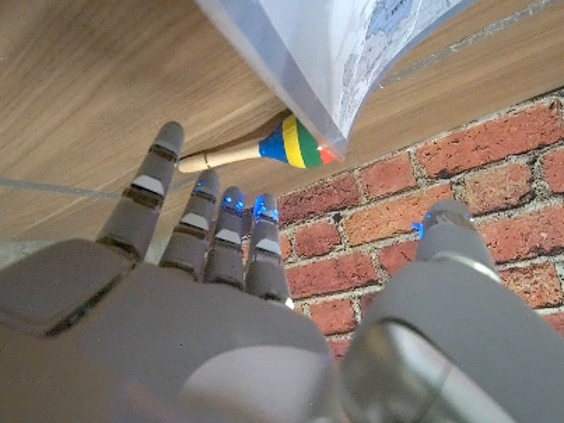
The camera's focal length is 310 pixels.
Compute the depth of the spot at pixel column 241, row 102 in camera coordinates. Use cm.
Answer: 27.5 centimeters
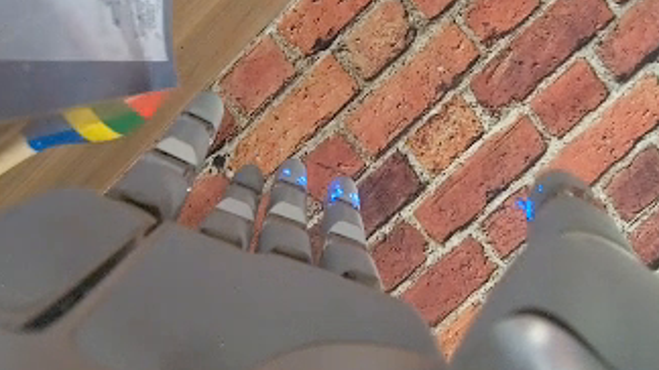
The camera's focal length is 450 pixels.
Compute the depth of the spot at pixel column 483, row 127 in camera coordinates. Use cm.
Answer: 56.1 centimeters
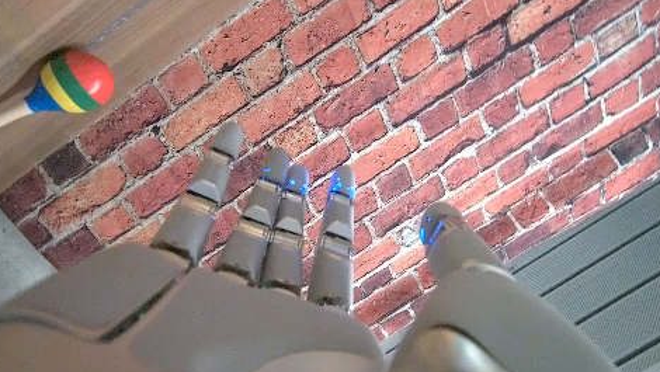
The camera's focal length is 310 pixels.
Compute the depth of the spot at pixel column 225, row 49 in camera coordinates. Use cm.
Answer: 62.2 centimeters
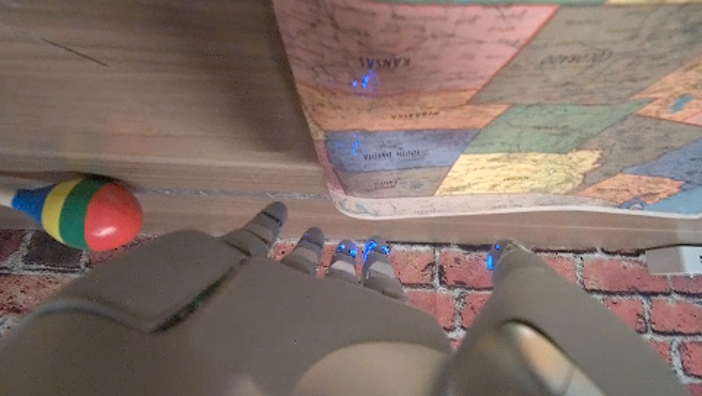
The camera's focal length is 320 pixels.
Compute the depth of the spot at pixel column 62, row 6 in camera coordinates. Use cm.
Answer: 12.1 centimeters
